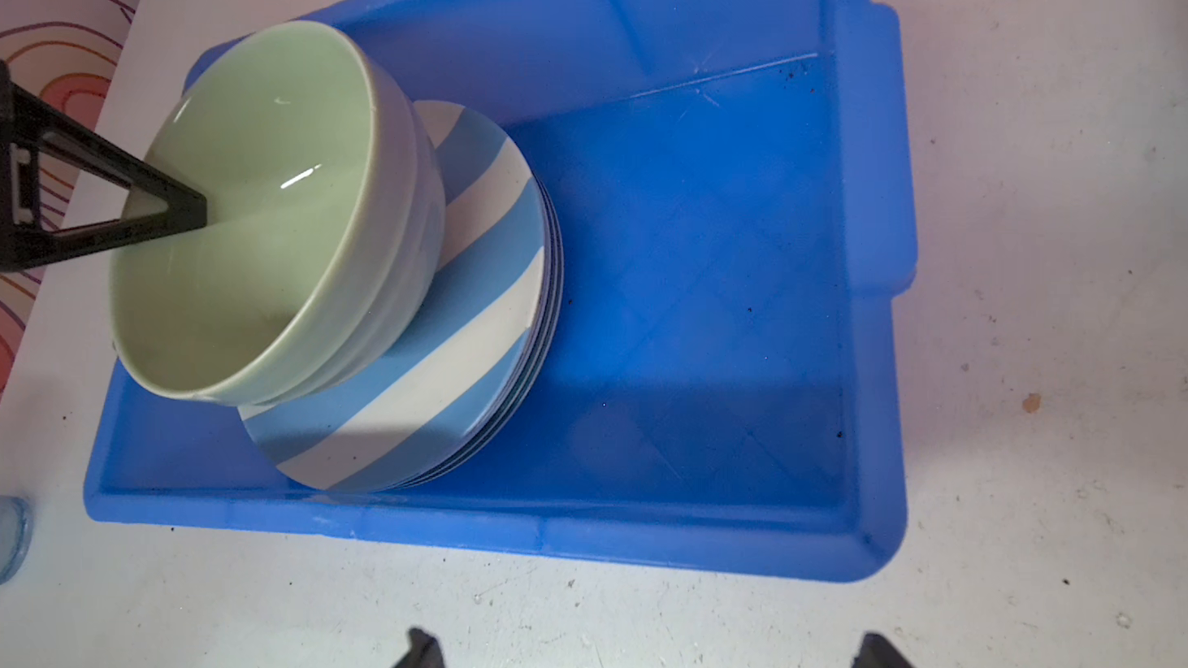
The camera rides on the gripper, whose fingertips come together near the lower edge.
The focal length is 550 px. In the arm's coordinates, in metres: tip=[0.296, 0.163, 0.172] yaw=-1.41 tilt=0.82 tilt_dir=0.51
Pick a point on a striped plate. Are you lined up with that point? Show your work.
Striped plate: pixel (390, 428)
Spot straight below the gripper: (772, 580)
Error right in the image ≈ -0.174 m
Error up in the image ≈ 0.067 m
Image right, in the arm's axes = (cos(yaw), sin(yaw)) = (cos(-1.41), sin(-1.41)) = (0.160, -0.987)
Image up, in the arm's axes = (-sin(yaw), cos(yaw)) = (0.987, 0.160)
Move = error right * image right + error up * image up = -0.174 * (0.160, -0.987) + 0.067 * (0.987, 0.160) = (0.038, 0.182) m
New position = tip + move = (0.296, 0.163) + (0.038, 0.182) = (0.334, 0.345) m
Distance to move = sqrt(0.038^2 + 0.182^2) = 0.186 m
Lined up (within 0.02 m)? 0.186 >= 0.02, so no
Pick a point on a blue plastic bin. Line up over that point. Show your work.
Blue plastic bin: pixel (672, 39)
Spot straight below the gripper: (772, 580)
Error right in the image ≈ -0.026 m
Error up in the image ≈ 0.244 m
Image right, in the arm's axes = (cos(yaw), sin(yaw)) = (cos(-1.41), sin(-1.41)) = (0.160, -0.987)
Image up, in the arm's axes = (-sin(yaw), cos(yaw)) = (0.987, 0.160)
Move = error right * image right + error up * image up = -0.026 * (0.160, -0.987) + 0.244 * (0.987, 0.160) = (0.237, 0.065) m
New position = tip + move = (0.296, 0.163) + (0.237, 0.065) = (0.533, 0.228) m
Distance to move = sqrt(0.237^2 + 0.065^2) = 0.246 m
Lined up already (within 0.02 m)? 0.246 >= 0.02, so no
